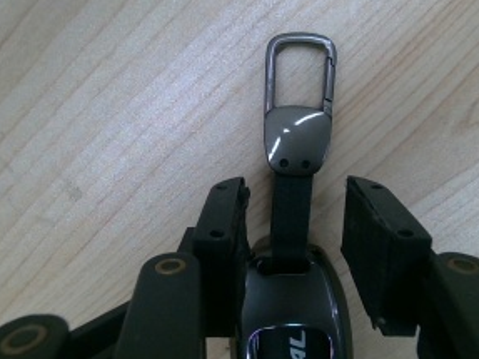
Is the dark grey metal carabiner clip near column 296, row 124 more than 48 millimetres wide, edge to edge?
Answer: No
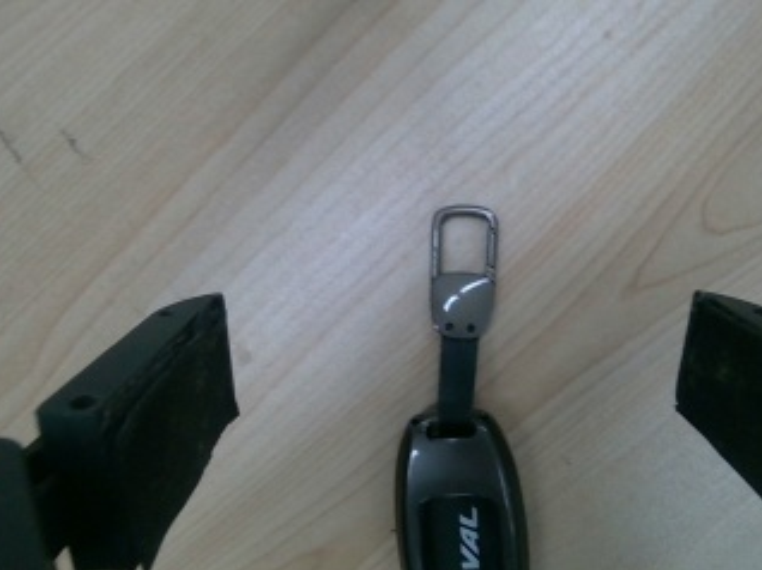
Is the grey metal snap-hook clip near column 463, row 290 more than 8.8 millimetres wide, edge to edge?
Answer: Yes
